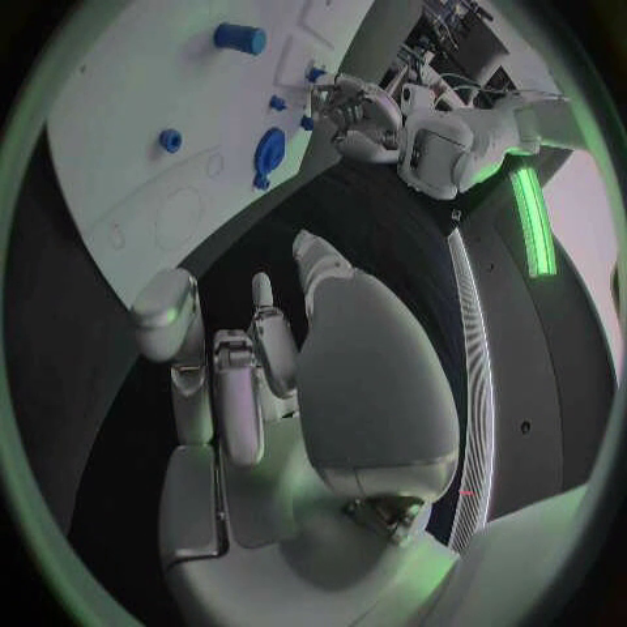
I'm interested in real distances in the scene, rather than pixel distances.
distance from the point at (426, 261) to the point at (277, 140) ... 1.71 metres
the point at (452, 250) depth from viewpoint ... 2.08 metres
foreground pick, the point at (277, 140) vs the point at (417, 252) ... The point at (277, 140)
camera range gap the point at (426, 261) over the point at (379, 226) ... 0.19 metres
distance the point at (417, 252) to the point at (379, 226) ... 0.49 metres
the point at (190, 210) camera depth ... 0.16 metres
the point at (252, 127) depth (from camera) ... 0.16 metres
